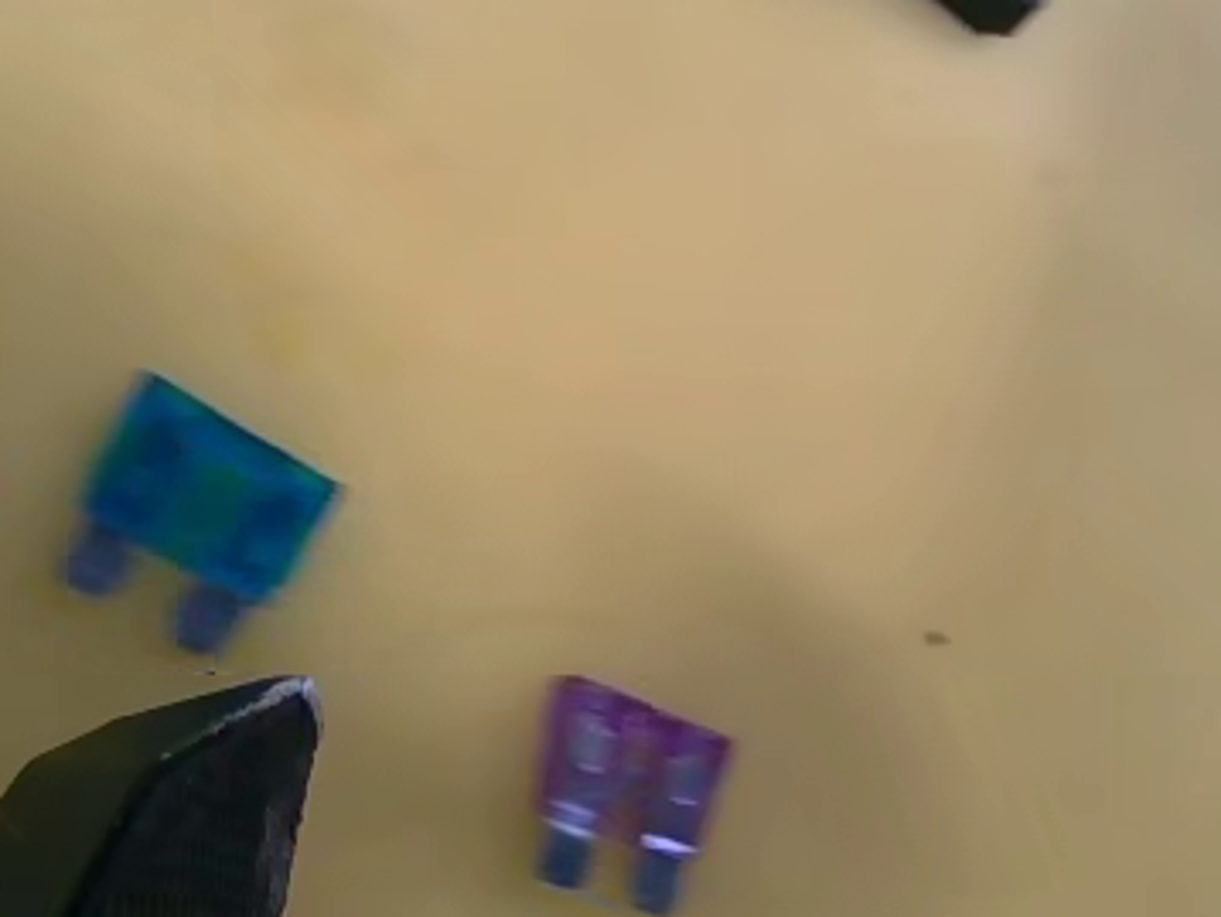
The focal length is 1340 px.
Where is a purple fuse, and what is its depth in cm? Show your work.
Location: (636, 785)
Edges: (583, 886), (649, 703)
Size in the image = sqrt((649 - 583)^2 + (886 - 703)^2) = 195 px
Actual size ≈ 1.8 cm
Distance = focal length * actual size / size in the image = 1340 * 1.8 / 195 = 12.4 cm
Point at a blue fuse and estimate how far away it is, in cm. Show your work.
Location: (199, 502)
Edges: (89, 467), (292, 578)
Size in the image = sqrt((292 - 89)^2 + (578 - 467)^2) = 231 px
Actual size ≈ 1.8 cm
Distance = focal length * actual size / size in the image = 1340 * 1.8 / 231 = 10.4 cm
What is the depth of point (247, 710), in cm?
8.5
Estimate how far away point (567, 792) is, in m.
0.117
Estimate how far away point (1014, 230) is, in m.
0.187
